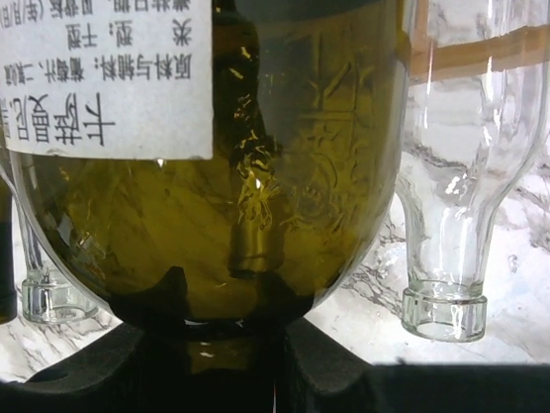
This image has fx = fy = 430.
<question>Which side would I find the white label on relative to my fingers, left or right?</question>
<answer>left</answer>
